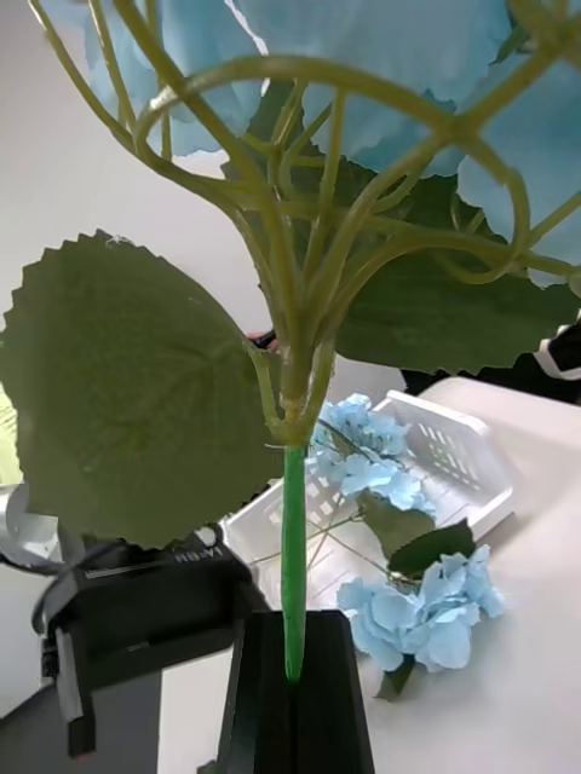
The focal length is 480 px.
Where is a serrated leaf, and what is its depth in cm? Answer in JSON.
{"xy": [416, 558], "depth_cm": 47.0}
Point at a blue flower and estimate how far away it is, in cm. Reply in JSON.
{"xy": [436, 624], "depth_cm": 43.0}
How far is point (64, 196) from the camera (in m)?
2.060
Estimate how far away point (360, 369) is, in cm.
256.7
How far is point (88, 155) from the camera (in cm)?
204.3
